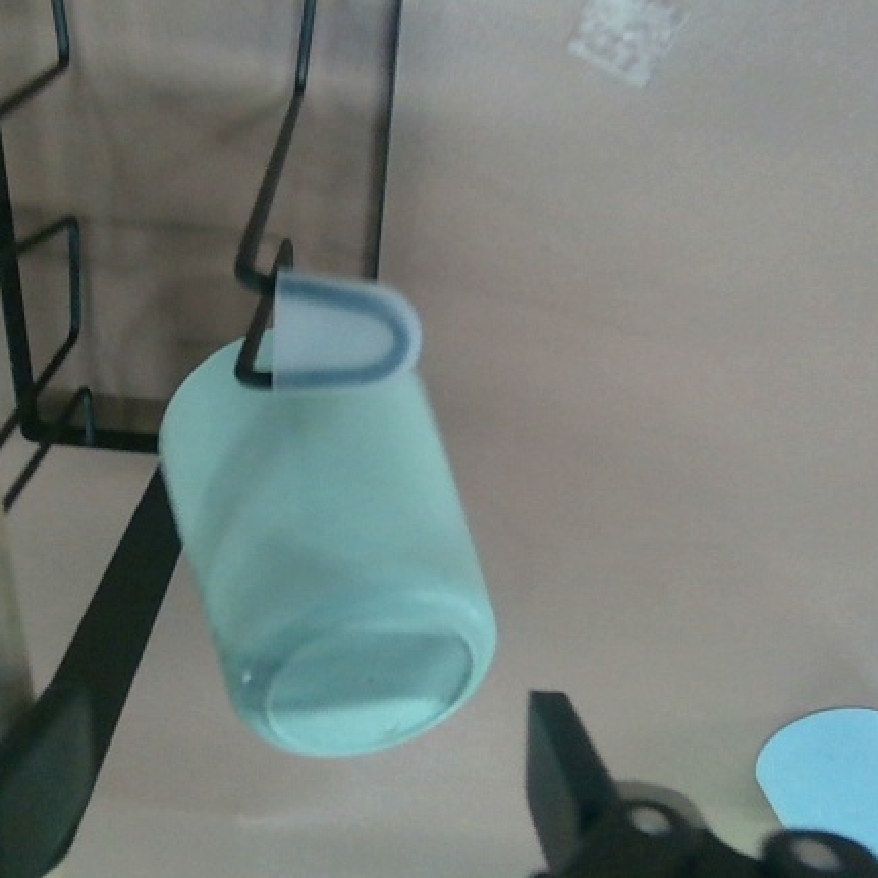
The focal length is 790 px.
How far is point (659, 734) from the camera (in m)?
0.391
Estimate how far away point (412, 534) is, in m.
0.176
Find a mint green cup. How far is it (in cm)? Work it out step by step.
Location: (328, 549)
Endpoints: (196, 580), (460, 500)
Size in the image = √((460 − 196)² + (580 − 500)²) = 276 px
Physical size ≈ 6.6 cm
Distance = focal length × physical size / size in the image = 790 × 6.6 / 276 = 18.9 cm
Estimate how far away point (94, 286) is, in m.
0.285
